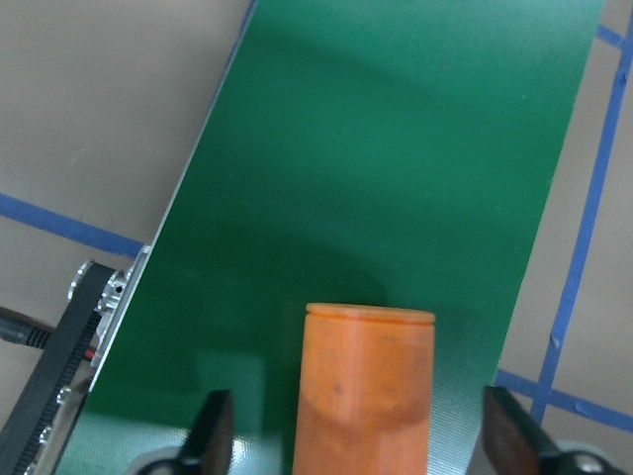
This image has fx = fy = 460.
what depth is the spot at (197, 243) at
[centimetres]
17.2
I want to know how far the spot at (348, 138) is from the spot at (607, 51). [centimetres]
23.5
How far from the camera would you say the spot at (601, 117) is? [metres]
0.304
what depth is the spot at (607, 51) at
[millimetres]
309
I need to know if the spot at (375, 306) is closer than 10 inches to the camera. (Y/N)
Y
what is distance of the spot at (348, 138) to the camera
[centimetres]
18.8
